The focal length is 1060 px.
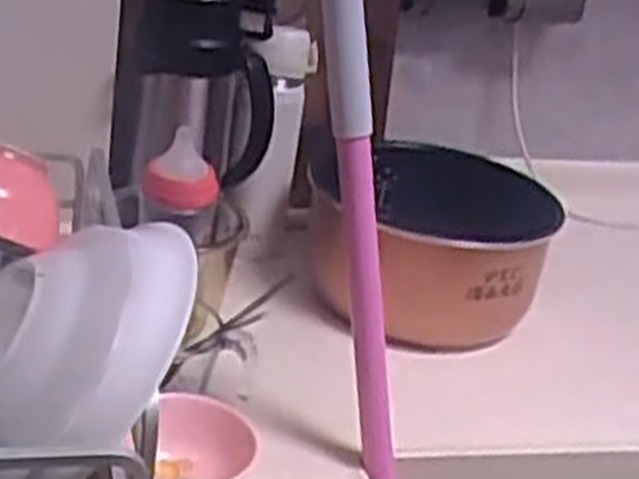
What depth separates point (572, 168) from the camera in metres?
1.325

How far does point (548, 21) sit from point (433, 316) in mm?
481

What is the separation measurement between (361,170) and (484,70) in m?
0.560

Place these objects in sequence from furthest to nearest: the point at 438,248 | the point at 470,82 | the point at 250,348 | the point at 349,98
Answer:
the point at 470,82
the point at 438,248
the point at 250,348
the point at 349,98

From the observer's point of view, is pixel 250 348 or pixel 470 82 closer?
pixel 250 348

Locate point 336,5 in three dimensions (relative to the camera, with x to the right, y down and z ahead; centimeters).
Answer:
(1.1, -15.2, 68.8)

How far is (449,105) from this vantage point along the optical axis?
121.3cm

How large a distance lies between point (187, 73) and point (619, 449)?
461mm

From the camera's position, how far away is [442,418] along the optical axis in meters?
0.839

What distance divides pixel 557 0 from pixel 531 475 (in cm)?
60.9

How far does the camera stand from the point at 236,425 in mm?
720

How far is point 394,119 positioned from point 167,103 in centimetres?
33.7

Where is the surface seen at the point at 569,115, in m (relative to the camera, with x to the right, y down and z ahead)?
(0.299, -0.149, 1.304)

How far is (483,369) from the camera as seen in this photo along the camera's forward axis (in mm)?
934

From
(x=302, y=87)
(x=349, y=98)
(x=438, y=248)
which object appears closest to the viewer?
(x=349, y=98)

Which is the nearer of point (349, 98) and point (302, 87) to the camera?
point (349, 98)

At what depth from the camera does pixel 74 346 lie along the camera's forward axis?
56.0 centimetres

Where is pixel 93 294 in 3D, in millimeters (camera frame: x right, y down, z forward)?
(-126, 31, 580)

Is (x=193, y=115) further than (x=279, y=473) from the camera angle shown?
Yes

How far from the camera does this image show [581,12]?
1.240m

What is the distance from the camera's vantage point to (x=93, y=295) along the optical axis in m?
0.580

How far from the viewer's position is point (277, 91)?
96.3 cm

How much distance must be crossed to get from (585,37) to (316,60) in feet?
1.321
